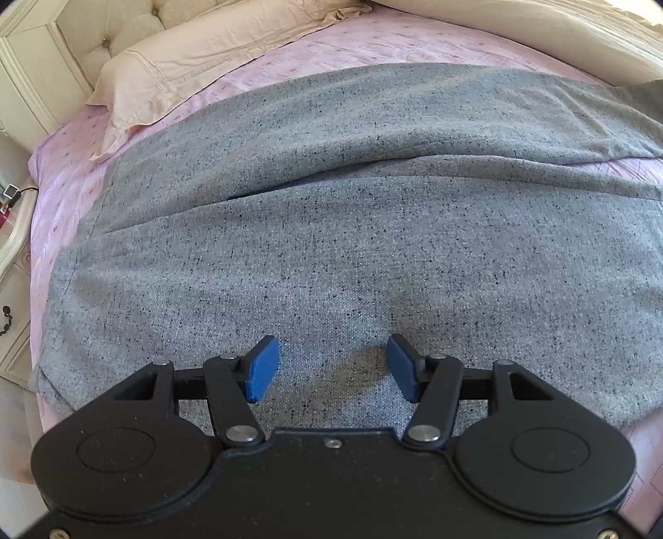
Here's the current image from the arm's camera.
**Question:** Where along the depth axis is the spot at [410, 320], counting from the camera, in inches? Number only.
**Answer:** 6.4

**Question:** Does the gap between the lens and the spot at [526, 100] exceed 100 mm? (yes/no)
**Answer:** yes

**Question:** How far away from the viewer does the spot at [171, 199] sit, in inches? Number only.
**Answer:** 9.1

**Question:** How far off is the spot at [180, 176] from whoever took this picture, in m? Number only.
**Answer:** 0.256

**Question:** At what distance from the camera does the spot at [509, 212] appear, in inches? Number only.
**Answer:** 7.2

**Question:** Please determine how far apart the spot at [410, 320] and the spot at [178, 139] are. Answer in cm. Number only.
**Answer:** 31.9

